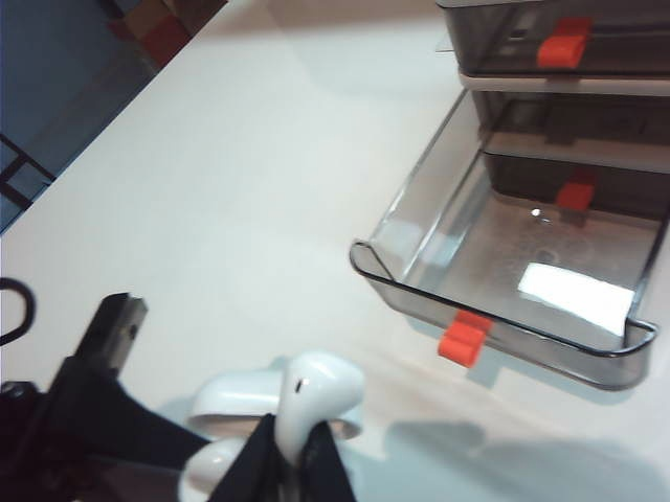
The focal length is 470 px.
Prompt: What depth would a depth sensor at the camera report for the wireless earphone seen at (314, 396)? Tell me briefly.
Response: Roughly 9.0 cm from the viewpoint.

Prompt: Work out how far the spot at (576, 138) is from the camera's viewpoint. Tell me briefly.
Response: About 26.6 cm from the camera.

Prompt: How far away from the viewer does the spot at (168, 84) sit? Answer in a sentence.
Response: I'd say 74.3 cm.

